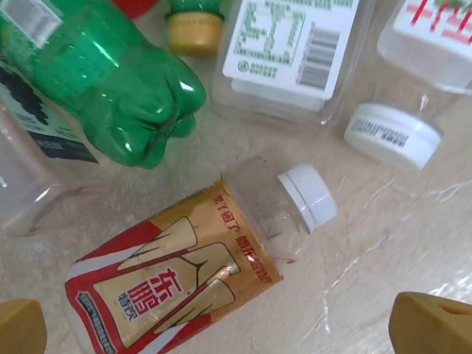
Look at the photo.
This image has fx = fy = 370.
Q: If a horizontal line swept down the image from its top edge, which would it touch first, the yellow cap at [193, 32] or the green bottle at [133, 94]?
A: the yellow cap
Q: If you scatter-plot the objects' pixel coordinates on matplotlib's default y-up axes without inverting them, which of the green bottle at [133, 94] or the yellow cap at [193, 32] is plotted higher?
A: the green bottle
